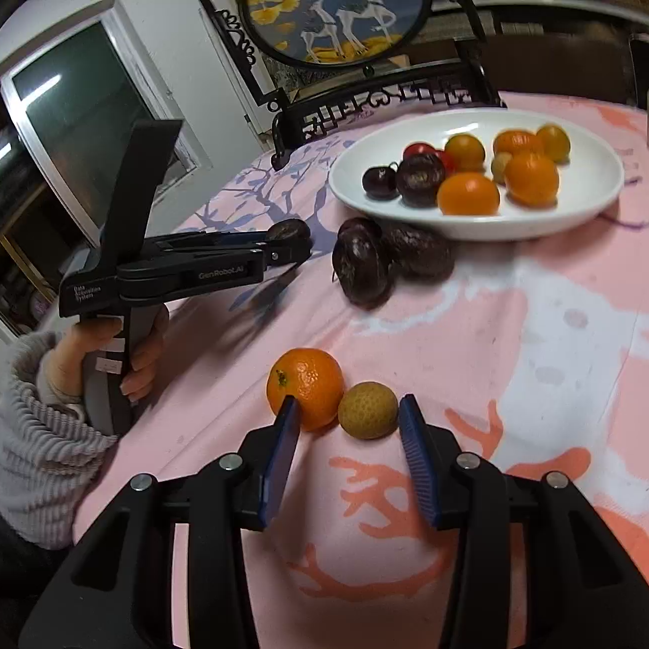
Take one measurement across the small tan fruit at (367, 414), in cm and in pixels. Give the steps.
True span: about 2.4 cm
Edges: (367, 382), (367, 439)
Span in pixels = 439 - 382 = 57 px
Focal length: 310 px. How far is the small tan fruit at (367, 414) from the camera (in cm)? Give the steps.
Depth = focal length * true span / span in pixels = 310 * 2.4 / 57 = 13.1 cm
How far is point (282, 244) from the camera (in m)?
0.20
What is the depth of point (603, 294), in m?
0.12
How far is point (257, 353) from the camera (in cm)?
18.8
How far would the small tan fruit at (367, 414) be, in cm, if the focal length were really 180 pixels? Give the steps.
Depth = focal length * true span / span in pixels = 180 * 2.4 / 57 = 7.6 cm
